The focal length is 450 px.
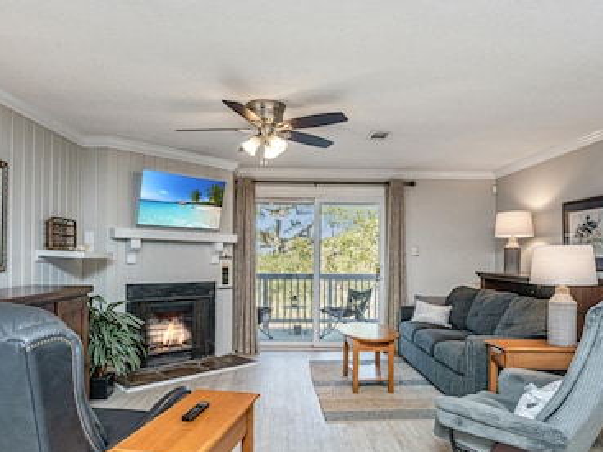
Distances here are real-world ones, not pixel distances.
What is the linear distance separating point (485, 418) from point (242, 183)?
4.29 m

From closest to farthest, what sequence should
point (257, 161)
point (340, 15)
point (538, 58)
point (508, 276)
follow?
1. point (340, 15)
2. point (538, 58)
3. point (508, 276)
4. point (257, 161)

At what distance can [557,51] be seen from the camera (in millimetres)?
2564

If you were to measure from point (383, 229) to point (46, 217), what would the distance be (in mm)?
3863

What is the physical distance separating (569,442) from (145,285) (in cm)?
392

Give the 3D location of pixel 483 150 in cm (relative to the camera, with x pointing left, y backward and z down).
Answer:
(-194, -486, -79)

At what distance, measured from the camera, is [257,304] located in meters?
5.72

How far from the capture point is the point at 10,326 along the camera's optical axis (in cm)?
106

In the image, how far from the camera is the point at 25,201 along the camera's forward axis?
3.55 meters

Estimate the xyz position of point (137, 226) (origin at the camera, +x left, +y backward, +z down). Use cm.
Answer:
(169, -461, 2)

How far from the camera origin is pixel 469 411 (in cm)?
202

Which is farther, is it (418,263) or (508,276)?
(418,263)

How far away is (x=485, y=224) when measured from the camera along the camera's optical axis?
5960mm

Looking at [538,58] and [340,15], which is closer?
[340,15]

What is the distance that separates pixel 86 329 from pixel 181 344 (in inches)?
65.9

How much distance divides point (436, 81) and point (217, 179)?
117 inches

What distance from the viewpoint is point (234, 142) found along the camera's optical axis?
455 cm

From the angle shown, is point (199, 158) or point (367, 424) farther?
point (199, 158)

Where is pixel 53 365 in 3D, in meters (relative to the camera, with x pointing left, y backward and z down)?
(0.62, -1.09, 0.35)

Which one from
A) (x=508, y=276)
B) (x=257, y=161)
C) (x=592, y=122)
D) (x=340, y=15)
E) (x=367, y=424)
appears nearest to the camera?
(x=340, y=15)

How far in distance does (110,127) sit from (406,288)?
3.89m

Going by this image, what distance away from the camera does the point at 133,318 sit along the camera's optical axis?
414 centimetres

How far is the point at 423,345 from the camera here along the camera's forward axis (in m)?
4.38
